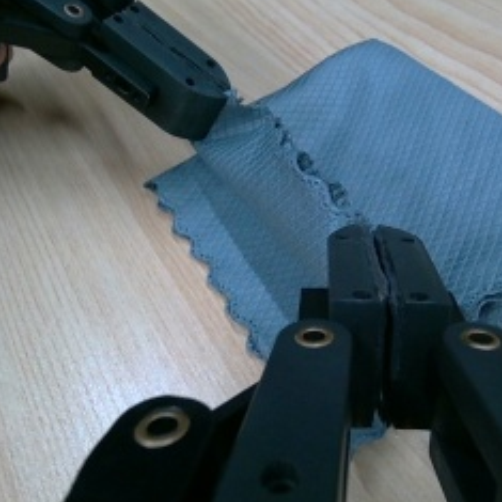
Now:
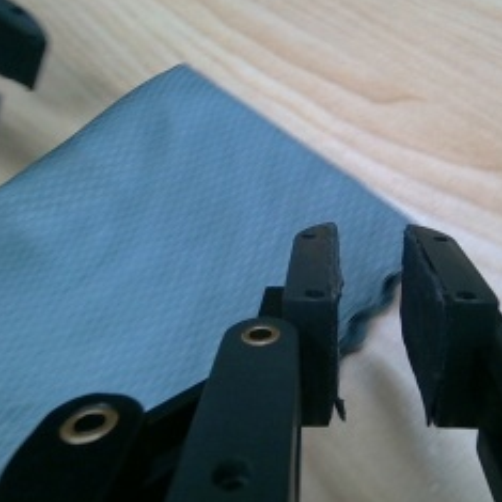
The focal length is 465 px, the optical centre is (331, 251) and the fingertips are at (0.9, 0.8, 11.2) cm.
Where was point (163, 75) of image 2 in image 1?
[360, 45]
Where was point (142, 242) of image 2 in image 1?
[345, 178]
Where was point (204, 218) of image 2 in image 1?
[401, 162]
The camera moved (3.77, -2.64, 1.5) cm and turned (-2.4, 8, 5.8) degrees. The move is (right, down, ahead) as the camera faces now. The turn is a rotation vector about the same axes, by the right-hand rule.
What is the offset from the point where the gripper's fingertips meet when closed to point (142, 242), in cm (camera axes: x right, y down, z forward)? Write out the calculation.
Same point in image 1: (345, 178)
Lens distortion: small
With the camera's turn undone = (345, 178) rotated by (2.4, -8, -5.8) degrees = (271, 160)
Shift in x = 271 - 142 = 129 px
Pixels from centre = 271 - 331 = -60 px
Depth = (focal length * move right - pixels from centre * move ahead) / shift = (465 * 3.77 - (-60) * 1.5) / 129 = (1753.05 - (-90)) / 129 = 1843.05 / 129 = 14.3 cm
Right of the camera = (x - centre x) * depth / focal length = (142 - 331) * 14.3 / 465 = -5.8 cm
Down from the camera = (y - centre y) * depth / focal length = (242 - 251) * 14.3 / 465 = -0.3 cm
Offset = (right, down, depth) - fingertips = (-5.8, -0.3, 14.3) - (0.9, 0.8, 11.2) = (-6.7, -1.1, 3.1) cm
If I closed now, would that point be between the fingertips? no
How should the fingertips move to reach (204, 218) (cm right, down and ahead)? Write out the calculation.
Same point in image 1: (401, 162)
Lens distortion: small
With the camera's turn undone = (401, 162) rotated by (2.4, -8, -5.8) degrees = (326, 139)
Shift in x = 326 - 204 = 122 px
Pixels from centre = 326 - 331 = -5 px
Depth = (focal length * move right - pixels from centre * move ahead) / shift = (465 * 3.77 - (-5) * 1.5) / 122 = (1753.05 - (-7.5)) / 122 = 1760.55 / 122 = 14.4 cm
Right of the camera = (x - centre x) * depth / focal length = (204 - 331) * 14.4 / 465 = -3.9 cm
Down from the camera = (y - centre y) * depth / focal length = (218 - 251) * 14.4 / 465 = -1.0 cm
Offset = (right, down, depth) - fingertips = (-3.9, -1.0, 14.4) - (0.9, 0.8, 11.2) = (-4.8, -1.8, 3.2) cm
If I closed now, would that point be between the fingertips? no
